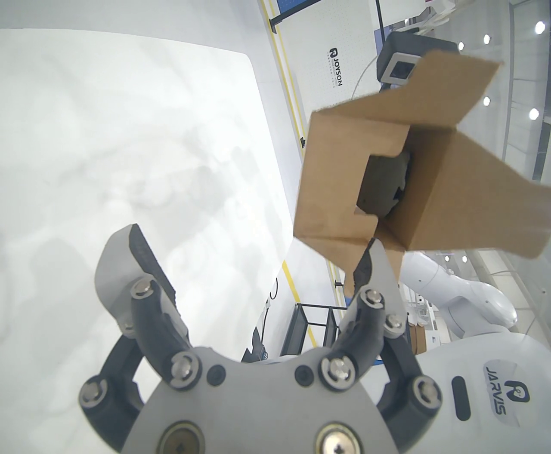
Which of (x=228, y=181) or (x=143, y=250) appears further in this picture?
(x=228, y=181)

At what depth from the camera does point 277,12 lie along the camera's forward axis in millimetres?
2214

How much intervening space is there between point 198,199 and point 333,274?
3.849 metres

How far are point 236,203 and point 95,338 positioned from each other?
33.2cm

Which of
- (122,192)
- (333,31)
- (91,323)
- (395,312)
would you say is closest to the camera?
(395,312)

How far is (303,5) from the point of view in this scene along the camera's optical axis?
2.075 m

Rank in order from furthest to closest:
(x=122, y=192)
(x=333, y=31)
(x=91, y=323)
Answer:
(x=333, y=31)
(x=122, y=192)
(x=91, y=323)

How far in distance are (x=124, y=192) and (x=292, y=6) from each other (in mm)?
3127

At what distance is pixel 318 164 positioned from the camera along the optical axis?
0.123 metres

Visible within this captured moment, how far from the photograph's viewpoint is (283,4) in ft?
7.033

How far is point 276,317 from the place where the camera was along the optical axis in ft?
6.263

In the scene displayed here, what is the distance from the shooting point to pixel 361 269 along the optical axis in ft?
0.354

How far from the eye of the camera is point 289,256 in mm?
2270

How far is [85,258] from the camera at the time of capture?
0.209 metres

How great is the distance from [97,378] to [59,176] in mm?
219

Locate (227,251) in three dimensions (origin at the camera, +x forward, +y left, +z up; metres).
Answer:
(0.432, 0.074, -0.043)

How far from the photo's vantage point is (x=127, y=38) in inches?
9.81

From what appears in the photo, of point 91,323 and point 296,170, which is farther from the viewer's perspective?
point 296,170

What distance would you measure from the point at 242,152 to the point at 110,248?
0.457 meters

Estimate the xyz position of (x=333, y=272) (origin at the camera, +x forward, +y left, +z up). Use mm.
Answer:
(3827, -1306, -787)

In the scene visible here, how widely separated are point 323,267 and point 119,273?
3486mm

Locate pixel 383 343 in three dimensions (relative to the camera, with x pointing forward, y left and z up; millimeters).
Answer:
(80, -48, -45)

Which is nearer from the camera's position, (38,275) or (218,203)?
(38,275)
